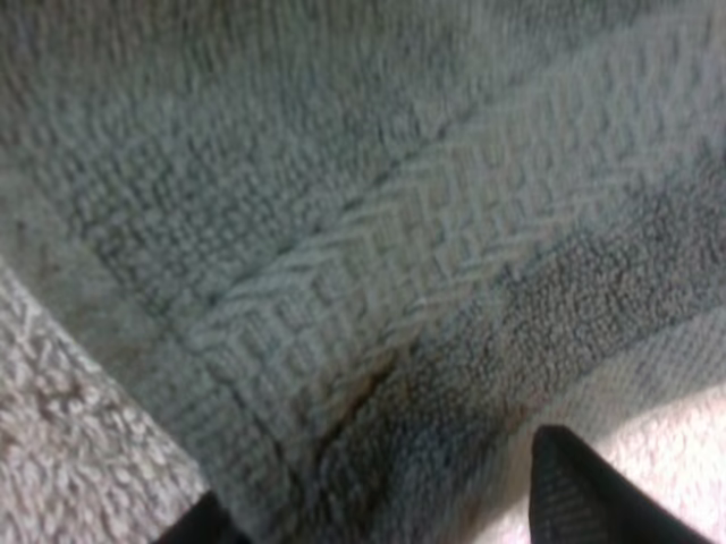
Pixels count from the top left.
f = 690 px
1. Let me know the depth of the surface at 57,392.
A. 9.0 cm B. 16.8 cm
A. 9.0 cm
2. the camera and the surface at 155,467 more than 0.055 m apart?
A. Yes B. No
A. Yes
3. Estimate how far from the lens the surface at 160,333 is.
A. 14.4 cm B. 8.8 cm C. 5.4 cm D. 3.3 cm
B. 8.8 cm
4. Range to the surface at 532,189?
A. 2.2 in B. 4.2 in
B. 4.2 in
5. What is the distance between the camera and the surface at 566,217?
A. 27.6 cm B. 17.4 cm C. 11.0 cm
C. 11.0 cm
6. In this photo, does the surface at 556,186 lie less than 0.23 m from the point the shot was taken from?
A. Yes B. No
A. Yes
